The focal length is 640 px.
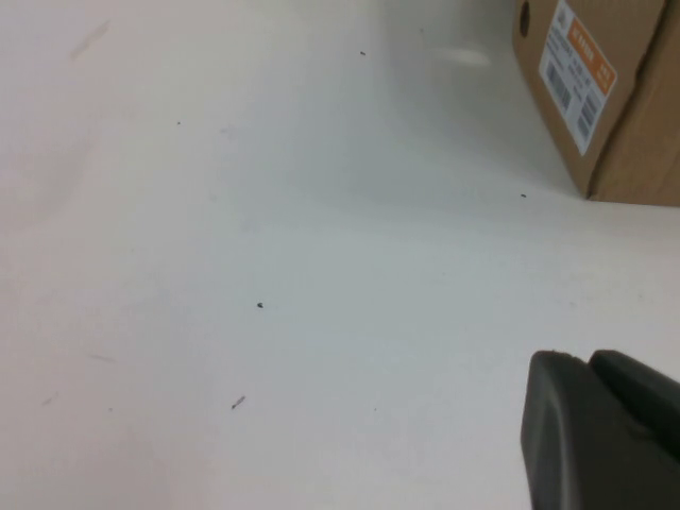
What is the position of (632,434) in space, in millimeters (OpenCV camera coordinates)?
(29, 16, 64)

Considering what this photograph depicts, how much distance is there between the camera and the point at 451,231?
335 millimetres

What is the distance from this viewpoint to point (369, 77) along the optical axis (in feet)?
1.490

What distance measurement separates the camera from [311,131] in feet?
1.292

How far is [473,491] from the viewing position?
8.98 inches

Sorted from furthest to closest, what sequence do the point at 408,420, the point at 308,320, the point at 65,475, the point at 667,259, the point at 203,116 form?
the point at 203,116 → the point at 667,259 → the point at 308,320 → the point at 408,420 → the point at 65,475

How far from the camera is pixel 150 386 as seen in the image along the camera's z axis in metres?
0.246

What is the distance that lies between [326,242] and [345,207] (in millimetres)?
31

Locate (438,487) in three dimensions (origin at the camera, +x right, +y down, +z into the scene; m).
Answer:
(0.036, 0.077, 0.228)

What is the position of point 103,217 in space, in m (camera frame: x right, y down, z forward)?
(-0.113, -0.025, 0.314)

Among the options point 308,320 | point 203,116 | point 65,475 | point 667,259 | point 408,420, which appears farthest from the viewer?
point 203,116

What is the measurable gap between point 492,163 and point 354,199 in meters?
0.096

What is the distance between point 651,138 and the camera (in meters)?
0.334

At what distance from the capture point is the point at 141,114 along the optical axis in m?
0.387

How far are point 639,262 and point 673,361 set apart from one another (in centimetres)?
6.5

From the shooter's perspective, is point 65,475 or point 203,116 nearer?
point 65,475

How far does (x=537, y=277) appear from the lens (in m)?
0.315

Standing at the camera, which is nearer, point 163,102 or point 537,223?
point 537,223

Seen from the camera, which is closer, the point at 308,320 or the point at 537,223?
the point at 308,320

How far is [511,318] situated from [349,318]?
74mm

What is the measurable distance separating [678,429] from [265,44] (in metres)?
0.455

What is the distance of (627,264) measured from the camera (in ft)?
1.081

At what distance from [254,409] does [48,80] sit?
0.277 metres
